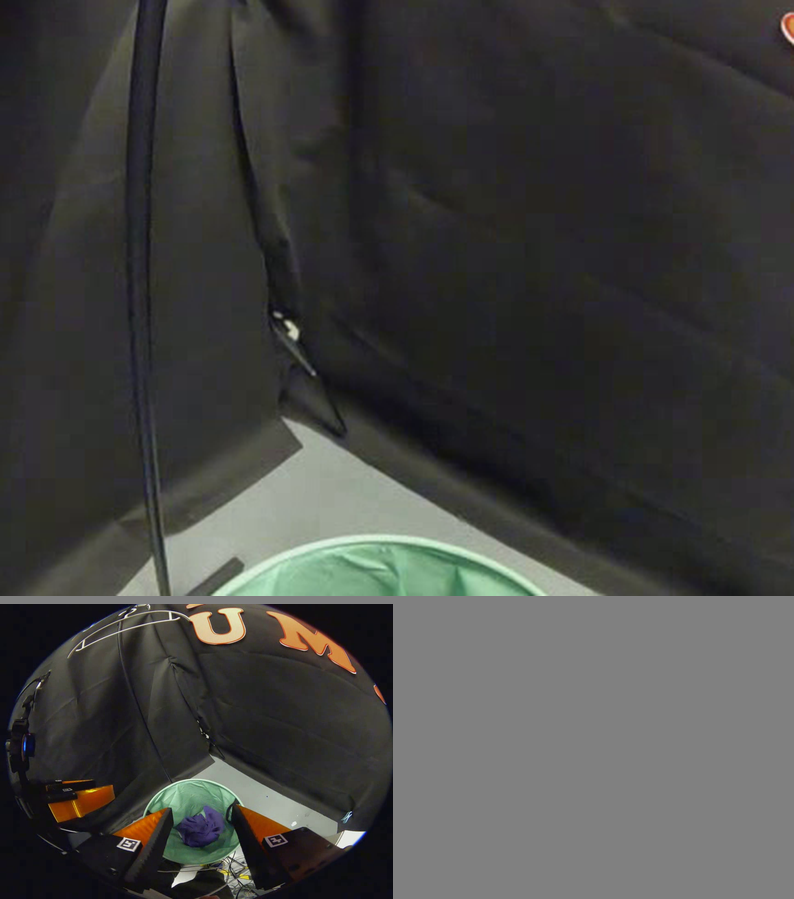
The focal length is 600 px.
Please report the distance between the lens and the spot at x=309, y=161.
0.697 meters
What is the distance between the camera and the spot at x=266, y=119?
0.643 meters
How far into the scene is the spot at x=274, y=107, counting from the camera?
0.645 meters
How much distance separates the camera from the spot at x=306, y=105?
0.652 meters
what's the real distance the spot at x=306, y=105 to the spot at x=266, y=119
0.049 meters
